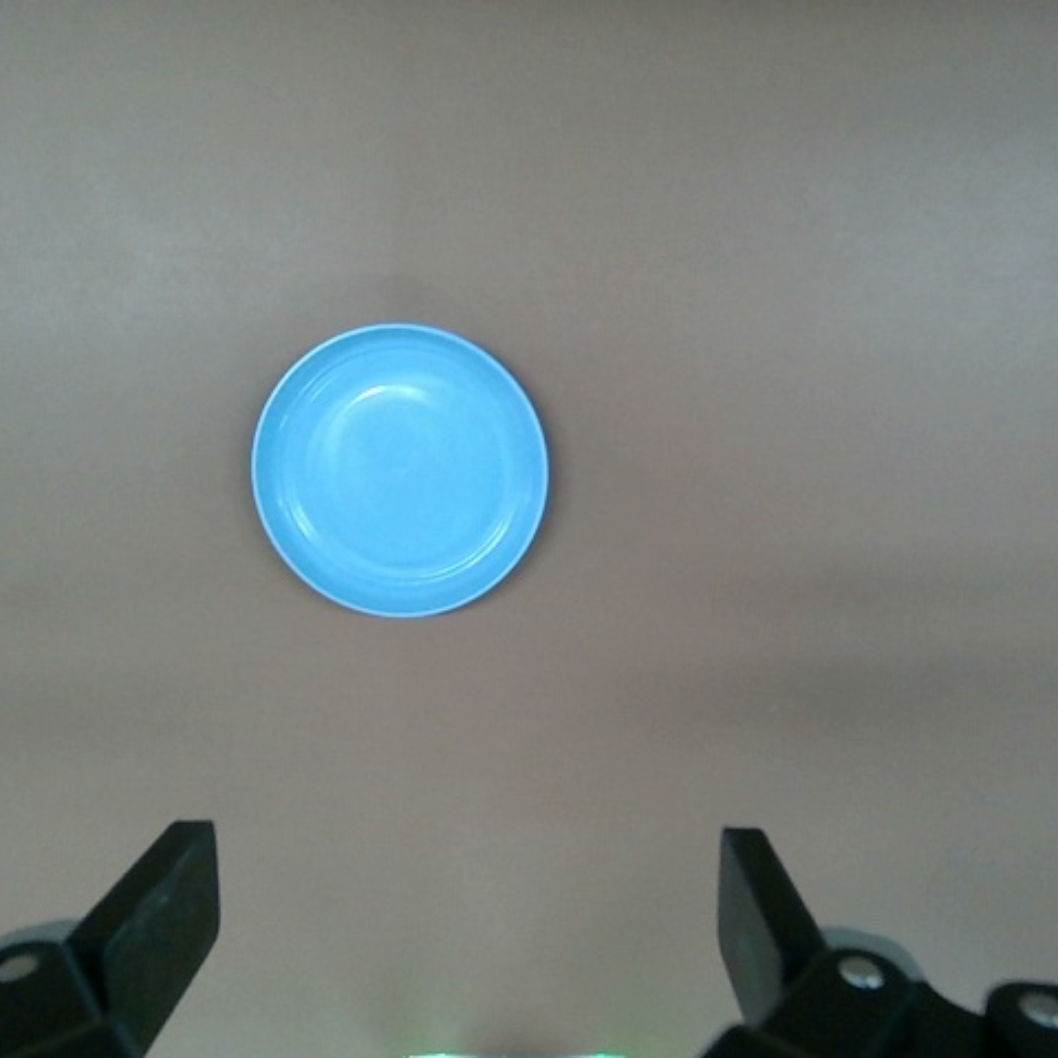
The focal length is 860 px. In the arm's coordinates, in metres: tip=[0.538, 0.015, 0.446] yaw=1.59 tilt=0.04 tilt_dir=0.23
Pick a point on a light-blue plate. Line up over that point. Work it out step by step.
Light-blue plate: at (397, 441)
Spot straight below the gripper: (504, 518)
Error right in the picture ≈ -0.072 m
Error up in the picture ≈ 0.054 m
Picture right, in the arm's axes = (cos(yaw), sin(yaw)) = (cos(1.59), sin(1.59)) = (-0.019, 1.000)
Picture up, in the arm's axes = (-sin(yaw), cos(yaw)) = (-1.000, -0.019)
Move = error right * picture right + error up * picture up = -0.072 * (-0.019, 1.000) + 0.054 * (-1.000, -0.019) = (-0.053, -0.073) m
New position = tip + move = (0.538, 0.015) + (-0.053, -0.073) = (0.485, -0.058) m
Length of the move = sqrt((-0.053)^2 + (-0.073)^2) = 0.090 m
Lined up before the move (within 0.02 m)? 0.090 >= 0.02, so no
